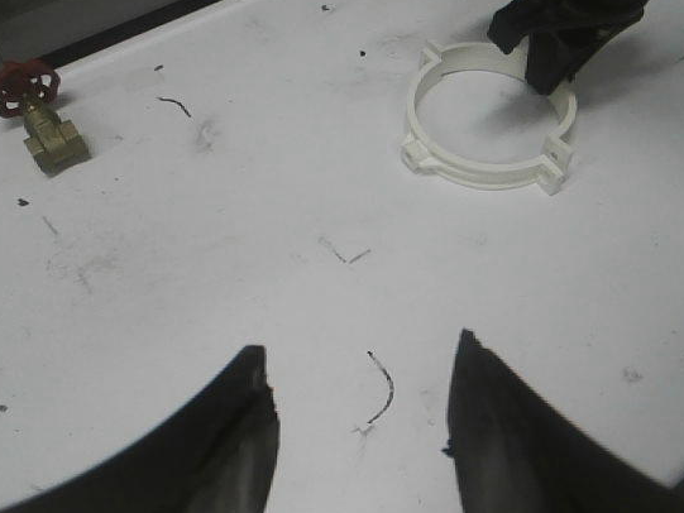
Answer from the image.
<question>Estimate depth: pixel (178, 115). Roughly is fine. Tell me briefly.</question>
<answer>Along the camera's viewing axis, pixel (178, 115) is 47 centimetres out.</answer>
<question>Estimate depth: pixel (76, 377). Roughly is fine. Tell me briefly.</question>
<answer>Along the camera's viewing axis, pixel (76, 377) is 36 centimetres out.</answer>
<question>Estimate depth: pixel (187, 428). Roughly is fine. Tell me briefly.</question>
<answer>Along the camera's viewing axis, pixel (187, 428) is 9 centimetres out.</answer>
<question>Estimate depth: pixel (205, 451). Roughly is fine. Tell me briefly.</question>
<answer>Along the camera's viewing axis, pixel (205, 451) is 8 centimetres out.</answer>
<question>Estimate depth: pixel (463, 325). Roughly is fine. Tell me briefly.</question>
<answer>Along the camera's viewing axis, pixel (463, 325) is 37 centimetres out.</answer>
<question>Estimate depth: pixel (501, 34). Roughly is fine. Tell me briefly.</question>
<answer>Along the camera's viewing axis, pixel (501, 34) is 37 centimetres out.</answer>
